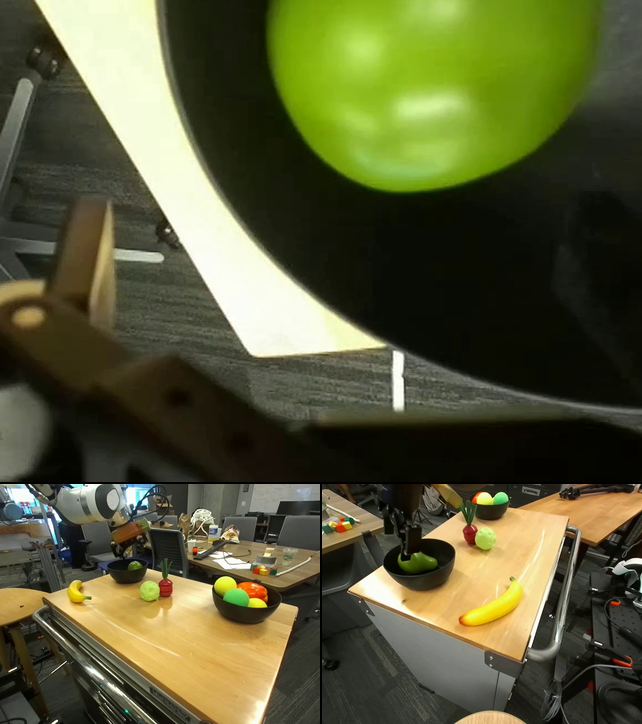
For point x=173, y=248 and point x=339, y=283, how much farther from the camera is the first? Use millimeters. Tell me briefly.
Around 1335 millimetres, I think.

For the log: distance between point x=436, y=78 and the green pear-shaped fruit near x=435, y=11? Use millimeters. Tell me briefly.
About 12 millimetres.

Give the depth of point x=364, y=400 relative to the camera. Use millimeters. Tell me briefly.
Roughly 1735 millimetres.

Which sits further from the lens, the green pear-shaped fruit near x=435, y=11 or point x=455, y=400? Tell me briefly.
It's point x=455, y=400.

For this image, determine the depth of point x=436, y=78. Use millimeters. Tell me briefly.
Approximately 145 millimetres.

Quick one: point x=202, y=260 nearer the lens than point x=235, y=190? True or false?
false

If I drew a straight line from point x=339, y=283 to point x=235, y=190, how long would it be? Use millimeters. Tell me briefly.
About 34 millimetres.

